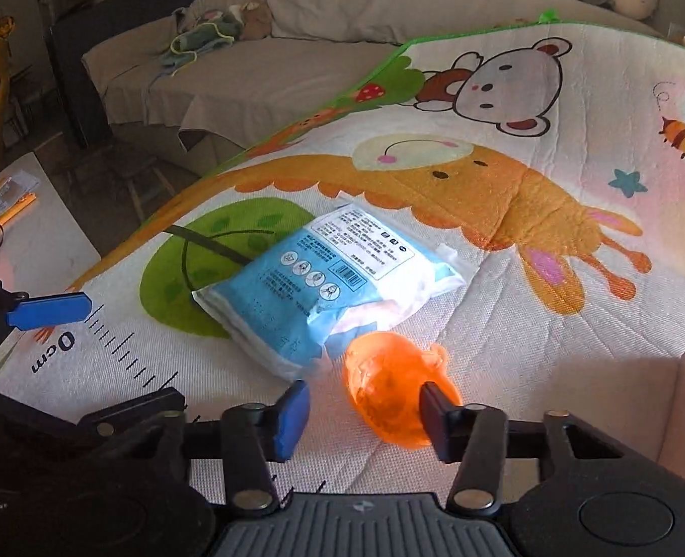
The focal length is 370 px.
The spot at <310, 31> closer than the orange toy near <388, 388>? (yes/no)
No
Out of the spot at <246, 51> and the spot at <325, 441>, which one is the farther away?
The spot at <246, 51>
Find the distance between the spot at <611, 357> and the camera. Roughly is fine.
7 in
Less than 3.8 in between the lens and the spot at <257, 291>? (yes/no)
No
